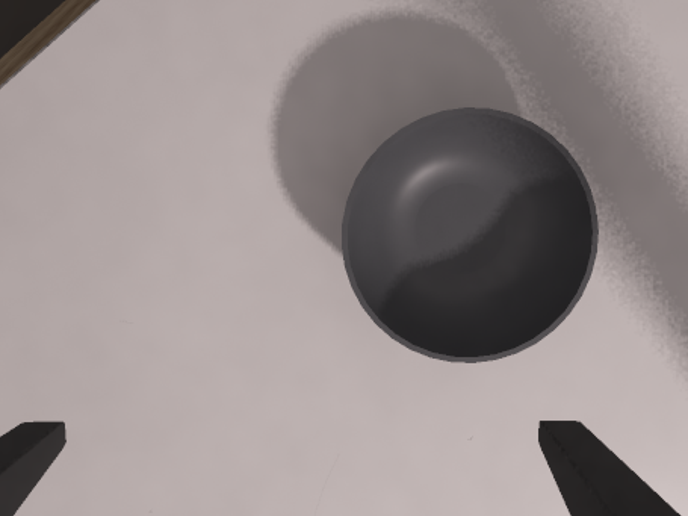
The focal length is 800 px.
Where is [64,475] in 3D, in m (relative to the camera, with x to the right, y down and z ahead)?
(-0.161, 0.126, 0.469)

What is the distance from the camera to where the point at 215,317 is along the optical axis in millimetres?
453

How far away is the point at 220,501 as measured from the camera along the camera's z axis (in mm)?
469

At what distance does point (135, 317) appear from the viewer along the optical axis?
0.454 metres

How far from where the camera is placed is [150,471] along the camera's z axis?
46.7 cm

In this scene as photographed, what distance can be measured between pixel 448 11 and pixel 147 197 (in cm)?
19.1

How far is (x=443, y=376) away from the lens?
0.455 m

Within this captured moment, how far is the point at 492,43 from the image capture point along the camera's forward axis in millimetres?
426

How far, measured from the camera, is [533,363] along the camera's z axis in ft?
1.485

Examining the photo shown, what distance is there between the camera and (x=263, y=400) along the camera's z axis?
1.507 ft

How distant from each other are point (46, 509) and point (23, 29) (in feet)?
2.385

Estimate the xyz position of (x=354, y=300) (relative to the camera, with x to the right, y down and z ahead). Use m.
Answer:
(0.006, 0.024, 0.449)

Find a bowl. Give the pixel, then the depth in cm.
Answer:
[469,235], 43.8 cm

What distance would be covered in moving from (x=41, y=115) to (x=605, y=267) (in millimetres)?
320
